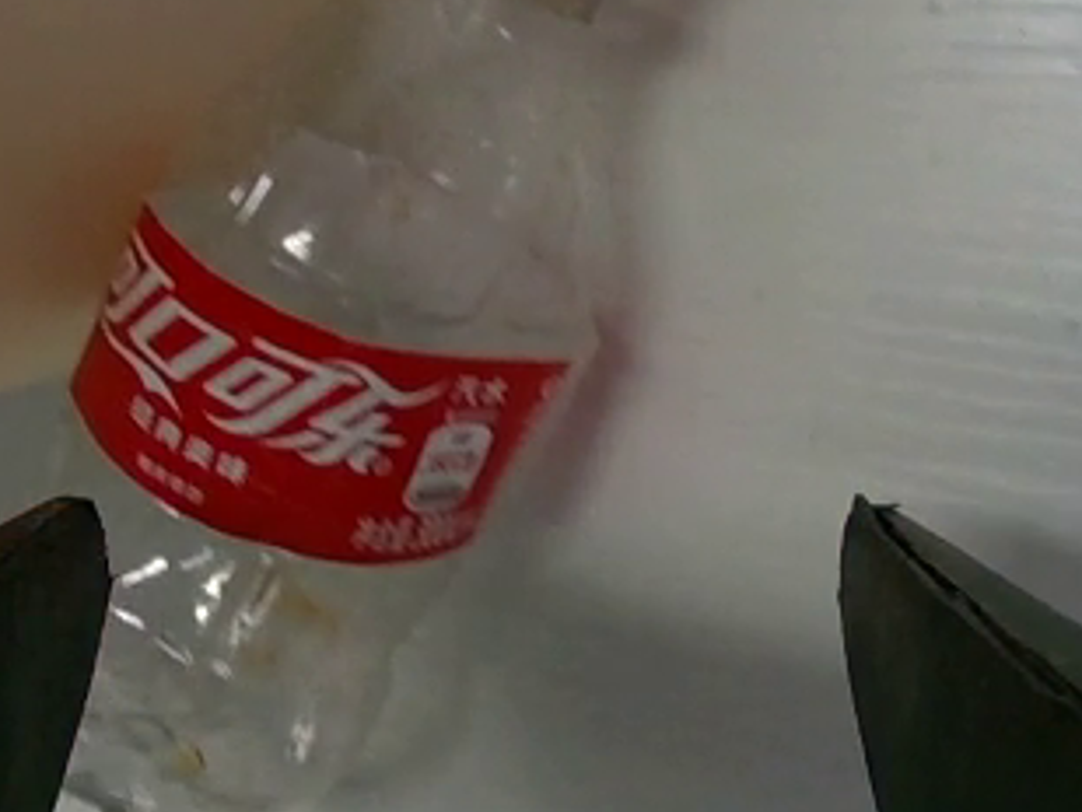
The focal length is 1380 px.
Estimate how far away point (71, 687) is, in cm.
14.1
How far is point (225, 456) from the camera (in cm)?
16.1
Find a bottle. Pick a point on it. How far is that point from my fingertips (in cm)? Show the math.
Where the fingertips would meet: pixel (471, 538), depth ≈ 14.9 cm
Bottle: pixel (344, 327), depth ≈ 15.5 cm
Ahead = object depth - fingertip depth = 15.5 - 14.9 = 0.6 cm
Right of the fingertips ≈ -1.5 cm
Down from the fingertips ≈ -2.3 cm
Total distance = √(ahead² + right² + down²) = √(0.6² + (-1.5)² + (-2.3)²) = 2.8 cm
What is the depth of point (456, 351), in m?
0.164
